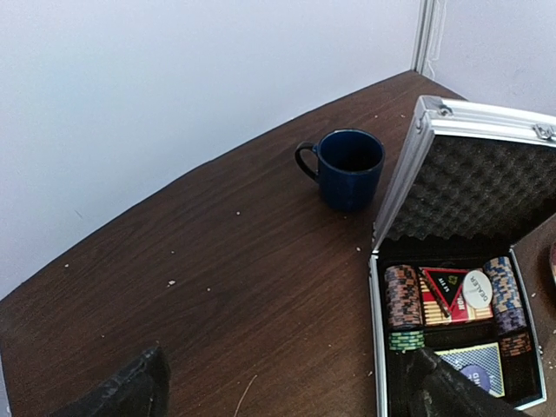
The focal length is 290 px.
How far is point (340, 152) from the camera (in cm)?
40.5
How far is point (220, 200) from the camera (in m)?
0.441
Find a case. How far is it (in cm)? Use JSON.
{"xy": [472, 187], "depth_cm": 22.6}
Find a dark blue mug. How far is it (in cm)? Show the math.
Location: (350, 154)
Edge pixels: (326, 135), (372, 199)
Apparent size = √((372 - 326)² + (199 - 135)²) = 79 px
Physical size ≈ 10.7 cm
Distance from the camera = focal length × physical size / apparent size = 290 × 10.7 / 79 = 39.3 cm
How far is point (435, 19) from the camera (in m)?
0.568
